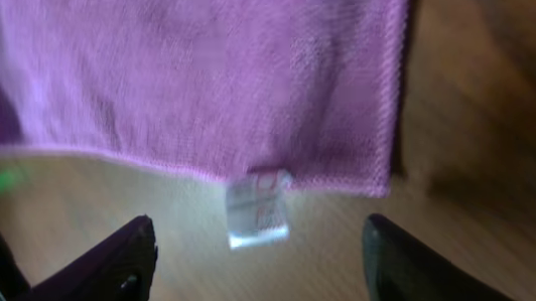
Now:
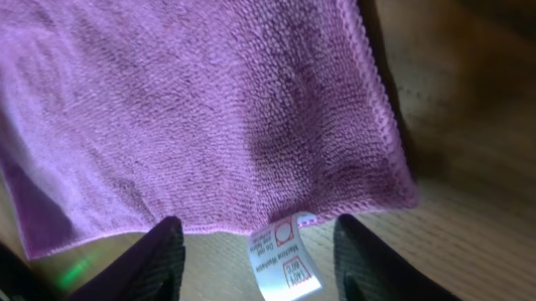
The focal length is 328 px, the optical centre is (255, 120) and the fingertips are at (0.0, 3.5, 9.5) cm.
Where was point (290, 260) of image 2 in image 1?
[267, 206]
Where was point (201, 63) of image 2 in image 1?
[238, 6]
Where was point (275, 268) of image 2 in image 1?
[249, 209]
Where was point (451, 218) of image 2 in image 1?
[409, 214]
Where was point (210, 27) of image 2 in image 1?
out of view
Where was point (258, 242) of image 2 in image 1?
[239, 184]
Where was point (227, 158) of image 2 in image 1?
[224, 105]
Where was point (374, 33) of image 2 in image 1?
[409, 33]
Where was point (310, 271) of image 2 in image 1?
[283, 219]
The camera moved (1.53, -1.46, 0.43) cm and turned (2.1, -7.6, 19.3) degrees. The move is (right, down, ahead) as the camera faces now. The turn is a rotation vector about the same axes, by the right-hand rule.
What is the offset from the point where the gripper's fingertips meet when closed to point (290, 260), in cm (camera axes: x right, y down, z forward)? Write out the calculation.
Match in image 1: (267, 206)
Lens distortion: small
Corrected for the turn = (267, 206) rotated by (-2.1, 7.6, -19.3) degrees = (341, 204)
Parallax in y = 204 − 260 = -56 px
Pixels from centre = 204 − 120 = 84 px
Depth = (focal length × move down − pixels from centre × move ahead) ÷ parallax = (328 × (-1.46) − 84 × 0.43) ÷ (-56) = (-478.88 − 36.12) ÷ (-56) = -515 ÷ (-56) = 9.2 cm
Right of the camera = (x − centre x) × depth ÷ focal length = (290 − 255) × 9.2 ÷ 328 = 1.0 cm
Down from the camera = (y − centre y) × depth ÷ focal length = (260 − 120) × 9.2 ÷ 328 = 3.9 cm
From the fingertips = (right, down, depth) − fingertips = (1.0, 3.9, 9.2) − (0.0, 3.5, 9.5) = (1.0, 0.4, -0.3) cm
Would the fingertips close on that exact spot? yes
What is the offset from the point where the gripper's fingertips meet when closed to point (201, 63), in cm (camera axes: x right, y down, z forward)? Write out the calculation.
Match in image 1: (238, 6)
Lens distortion: small
Corrected for the turn = (238, 6) rotated by (-2.1, 7.6, -19.3) degrees = (247, 24)
Parallax in x = 247 − 201 = 46 px
Pixels from centre = 247 − 255 = -8 px
Depth = (focal length × move right − pixels from centre × move ahead) ÷ parallax = (328 × 1.53 − (-8) × 0.43) ÷ 46 = (501.84 − (-3.44)) ÷ 46 = 505.28 ÷ 46 = 11.0 cm
Right of the camera = (x − centre x) × depth ÷ focal length = (201 − 255) × 11.0 ÷ 328 = -1.8 cm
Down from the camera = (y − centre y) × depth ÷ focal length = (63 − 120) × 11.0 ÷ 328 = -1.9 cm
From the fingertips = (right, down, depth) − fingertips = (-1.8, -1.9, 11.0) − (0.0, 3.5, 9.5) = (-1.8, -5.4, 1.5) cm
Would the fingertips close on that exact spot? no
